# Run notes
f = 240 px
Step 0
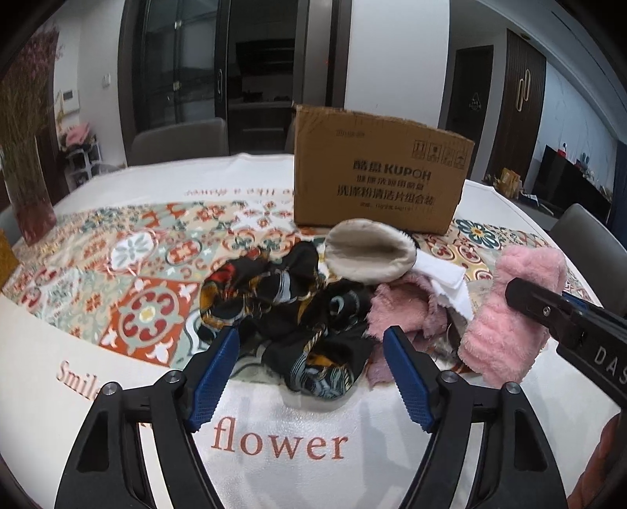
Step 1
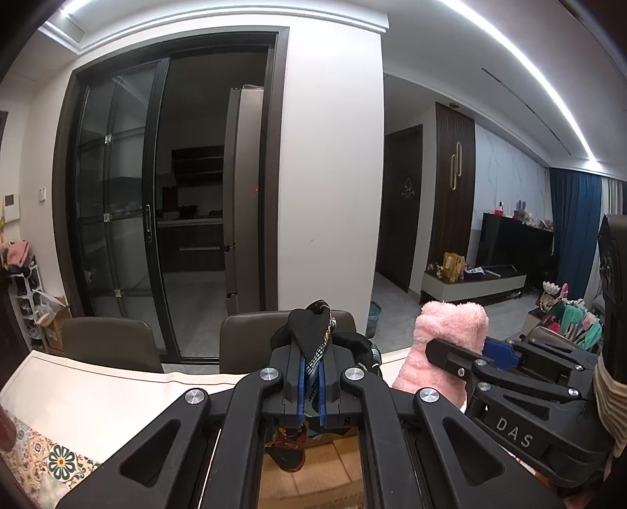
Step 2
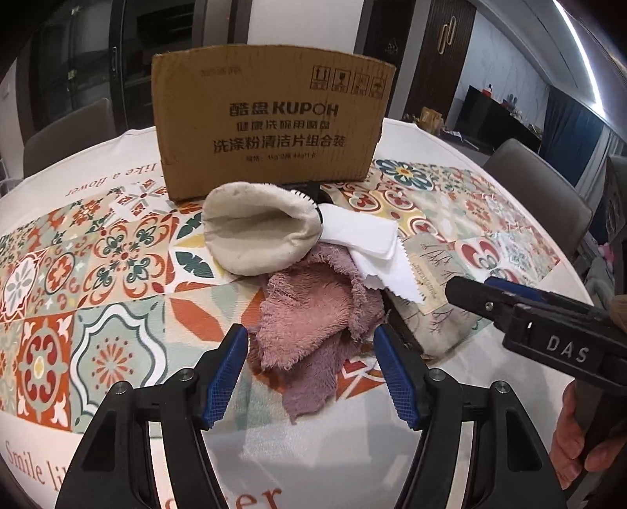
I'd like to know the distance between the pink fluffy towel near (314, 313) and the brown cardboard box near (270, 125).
6.7 inches.
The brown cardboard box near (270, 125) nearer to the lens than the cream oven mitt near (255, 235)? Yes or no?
No.
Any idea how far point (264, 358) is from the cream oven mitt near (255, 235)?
2.9 inches.
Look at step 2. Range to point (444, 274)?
6.6 inches.
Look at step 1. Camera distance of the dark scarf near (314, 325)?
4.6 inches.
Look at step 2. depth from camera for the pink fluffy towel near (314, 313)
5.2 inches.
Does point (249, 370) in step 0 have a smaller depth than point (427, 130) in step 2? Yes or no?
Yes.
